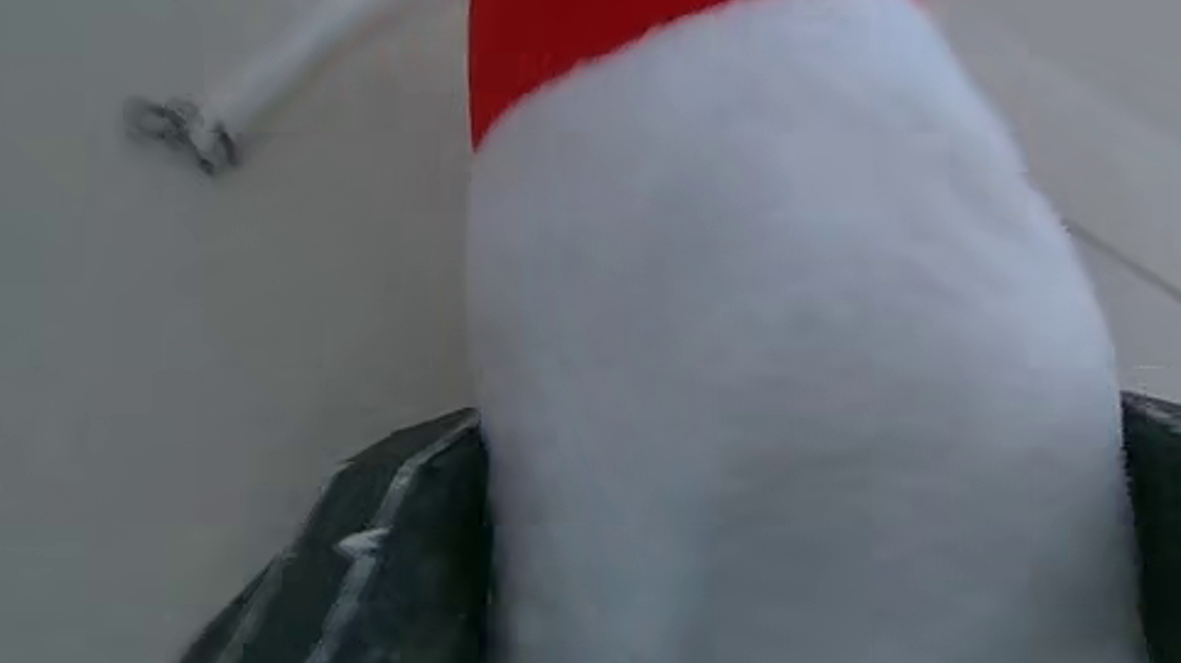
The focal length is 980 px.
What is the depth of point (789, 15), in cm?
8.7
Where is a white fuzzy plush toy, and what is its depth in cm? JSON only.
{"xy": [799, 391], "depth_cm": 7.8}
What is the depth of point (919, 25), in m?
0.093
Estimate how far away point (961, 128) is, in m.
0.088
